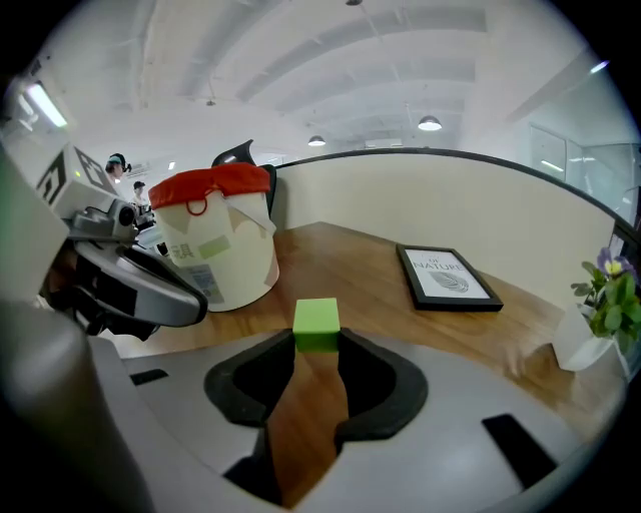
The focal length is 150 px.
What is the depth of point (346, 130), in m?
4.584
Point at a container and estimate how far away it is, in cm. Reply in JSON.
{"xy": [215, 250], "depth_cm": 16.6}
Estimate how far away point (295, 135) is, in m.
4.347
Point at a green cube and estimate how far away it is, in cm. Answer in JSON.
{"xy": [316, 322], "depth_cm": 10.0}
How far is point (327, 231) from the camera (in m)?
0.519
